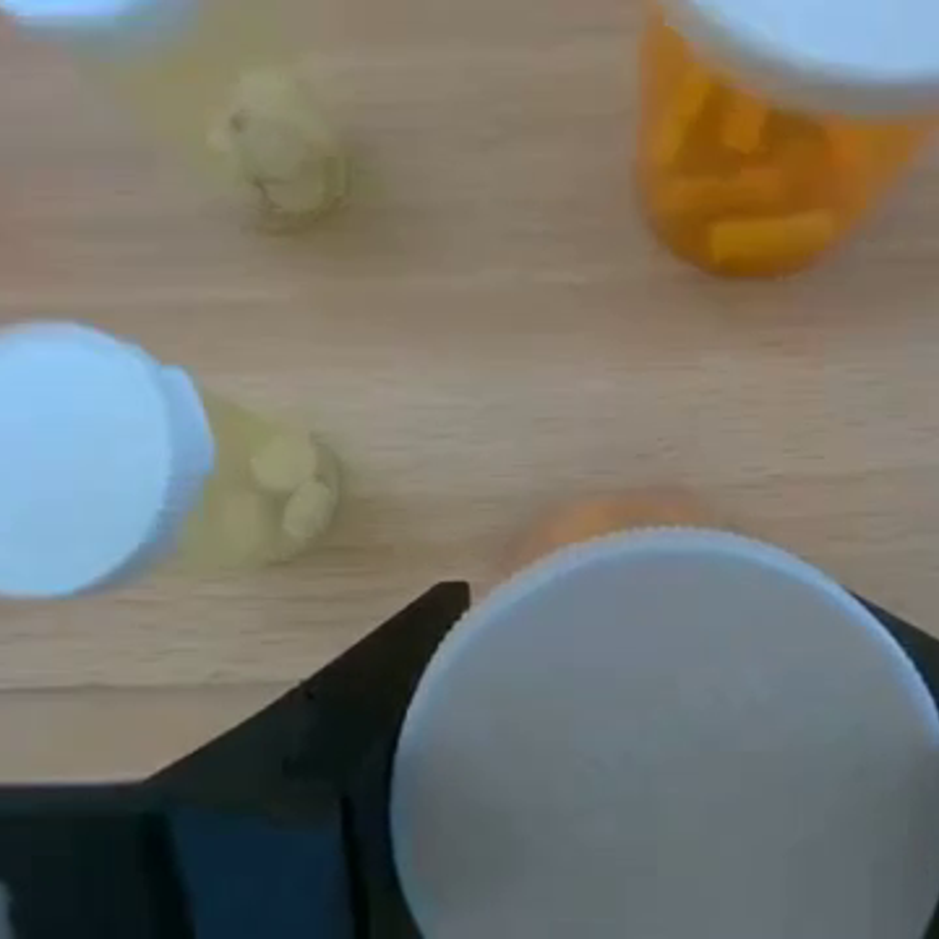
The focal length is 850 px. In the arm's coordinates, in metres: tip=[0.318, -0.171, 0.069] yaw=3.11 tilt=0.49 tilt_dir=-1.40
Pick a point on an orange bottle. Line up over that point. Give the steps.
Orange bottle: pixel (669, 705)
Where the gripper would land: (626, 617)
Gap right in the image: about 0.004 m
Gap up in the image: about -0.006 m
Image right, in the arm's axes = (cos(yaw), sin(yaw)) = (cos(3.11), sin(3.11)) = (-1.000, 0.032)
Image up, in the arm's axes = (-sin(yaw), cos(yaw)) = (-0.032, -1.000)
Move = gap right * image right + gap up * image up = 0.004 * (-1.000, 0.032) + (-0.006) * (-0.032, -1.000) = (-0.004, 0.006) m
Goal = tip + move = (0.318, -0.171) + (-0.004, 0.006) = (0.314, -0.165) m
Distance to move = sqrt((-0.004)^2 + 0.006^2) = 0.007 m
Lined up to begin with (within 0.02 m)? 0.007 < 0.02, so yes
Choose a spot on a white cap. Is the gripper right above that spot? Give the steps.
White cap: pixel (442, 705)
Where the gripper would land: (626, 617)
Gap right in the image: about -0.015 m
Gap up in the image: about -0.005 m
Image right, in the arm's axes = (cos(yaw), sin(yaw)) = (cos(3.11), sin(3.11)) = (-1.000, 0.032)
Image up, in the arm's axes = (-sin(yaw), cos(yaw)) = (-0.032, -1.000)
Move = gap right * image right + gap up * image up = -0.015 * (-1.000, 0.032) + (-0.005) * (-0.032, -1.000) = (0.015, 0.005) m
Goal = tip + move = (0.318, -0.171) + (0.015, 0.005) = (0.333, -0.166) m
Distance to move = sqrt(0.015^2 + 0.005^2) = 0.016 m
Lined up (within 0.02 m)? 0.016 < 0.02, so yes
